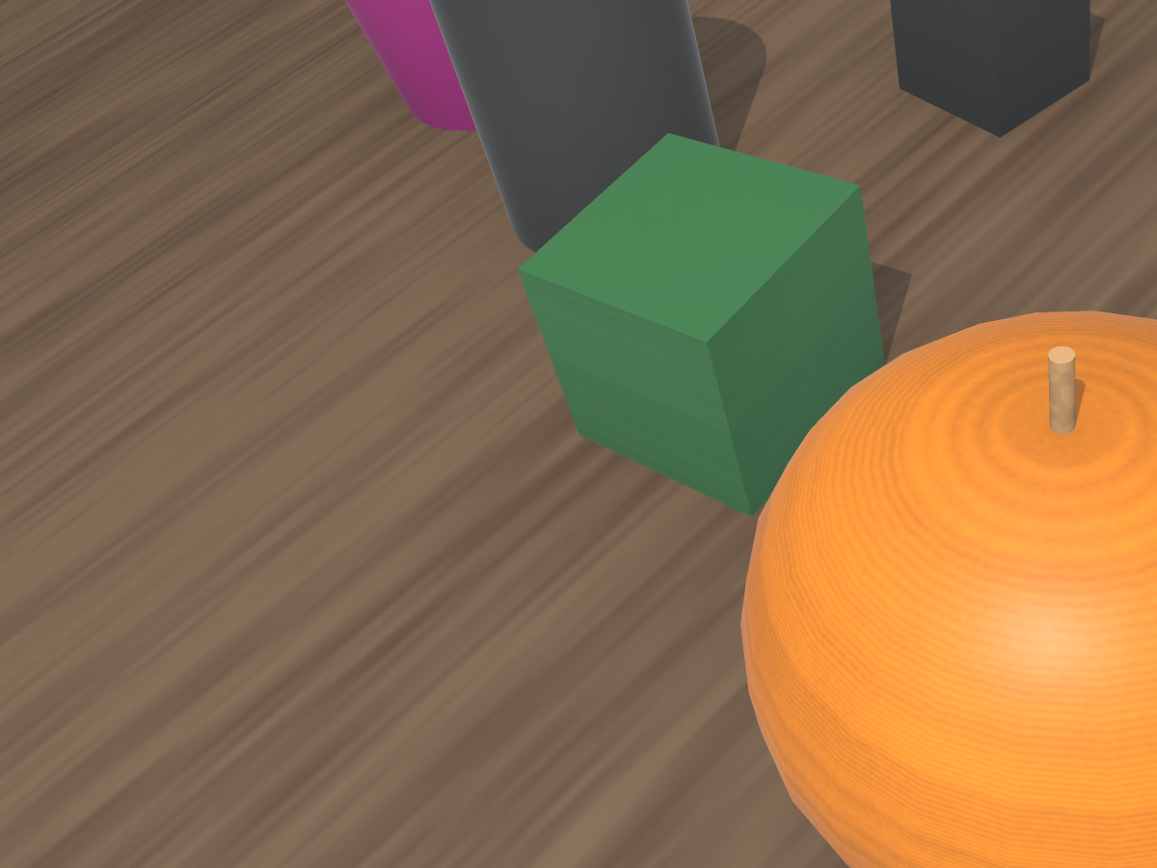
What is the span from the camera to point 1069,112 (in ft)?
0.963

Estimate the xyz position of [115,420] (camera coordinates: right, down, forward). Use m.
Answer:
(-0.104, -0.003, 0.305)

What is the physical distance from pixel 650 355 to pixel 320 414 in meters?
0.093

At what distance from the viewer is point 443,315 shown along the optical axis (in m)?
0.301

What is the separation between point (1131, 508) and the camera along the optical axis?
0.438 ft

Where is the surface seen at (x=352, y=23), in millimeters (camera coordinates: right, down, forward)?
(-69, -124, 413)

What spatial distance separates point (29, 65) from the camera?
45.3cm

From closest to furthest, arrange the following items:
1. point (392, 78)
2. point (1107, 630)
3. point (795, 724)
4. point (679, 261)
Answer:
point (1107, 630)
point (795, 724)
point (679, 261)
point (392, 78)

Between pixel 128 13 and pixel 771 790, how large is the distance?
14.65 inches

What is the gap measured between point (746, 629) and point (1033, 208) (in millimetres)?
147

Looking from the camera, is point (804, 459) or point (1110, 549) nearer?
point (1110, 549)

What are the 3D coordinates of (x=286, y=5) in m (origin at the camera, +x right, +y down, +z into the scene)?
(-0.093, -0.137, 0.434)

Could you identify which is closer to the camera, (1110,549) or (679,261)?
(1110,549)

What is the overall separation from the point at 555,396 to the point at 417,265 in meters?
0.063

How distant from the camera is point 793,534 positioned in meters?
0.155

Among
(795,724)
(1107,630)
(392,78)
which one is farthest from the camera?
(392,78)

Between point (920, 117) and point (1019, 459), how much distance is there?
185mm

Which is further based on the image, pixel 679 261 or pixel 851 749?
pixel 679 261

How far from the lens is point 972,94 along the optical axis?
11.56 inches

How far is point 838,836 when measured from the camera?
6.04 inches

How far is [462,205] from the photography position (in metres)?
0.329

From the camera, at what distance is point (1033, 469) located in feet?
0.454
